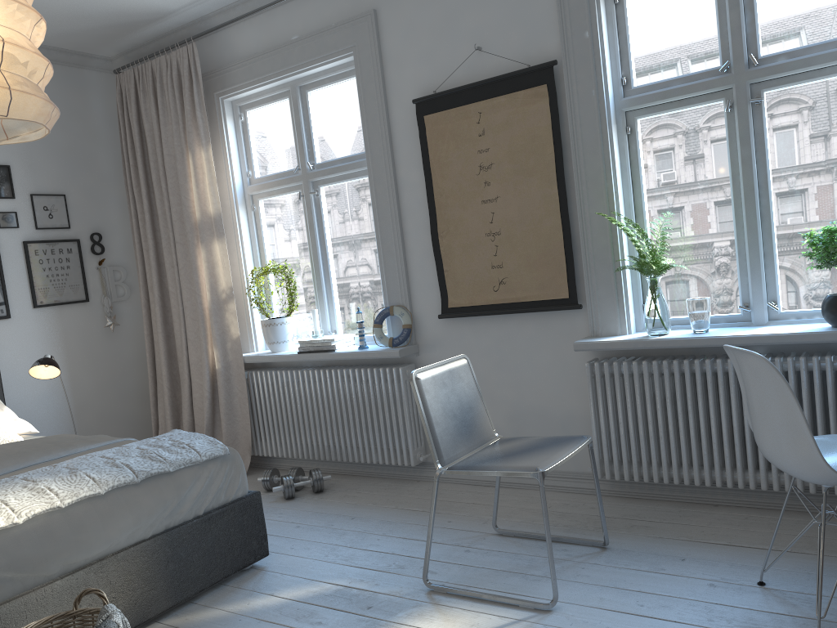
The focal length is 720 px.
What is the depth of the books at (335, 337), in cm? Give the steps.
Endpoints: (297, 339), (358, 339)
Physical size ≈ 35.8 cm
Size in pixels = 358 - 297 = 61 px
Depth = focal length * physical size / size in pixels = 720 * 35.8 / 61 = 422.6 cm
